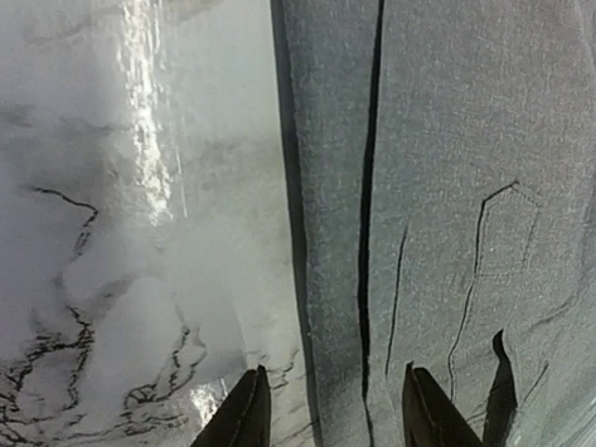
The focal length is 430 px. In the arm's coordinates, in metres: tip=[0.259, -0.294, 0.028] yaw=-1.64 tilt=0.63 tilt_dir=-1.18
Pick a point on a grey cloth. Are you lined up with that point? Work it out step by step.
Grey cloth: pixel (483, 8)
Going straight down, the gripper lands at: (311, 364)
Offset right in the image ~ 0.064 m
Offset up in the image ~ 0.096 m
Image right, in the arm's axes = (cos(yaw), sin(yaw)) = (cos(-1.64), sin(-1.64)) = (-0.069, -0.998)
Image up, in the arm's axes = (-sin(yaw), cos(yaw)) = (0.998, -0.069)
Move = offset right * image right + offset up * image up = 0.064 * (-0.069, -0.998) + 0.096 * (0.998, -0.069) = (0.091, -0.070) m
New position = tip + move = (0.259, -0.294) + (0.091, -0.070) = (0.350, -0.364) m
Length of the move = sqrt(0.091**2 + (-0.070)**2) = 0.115 m
Lined up (within 0.02 m)? 0.115 >= 0.02, so no
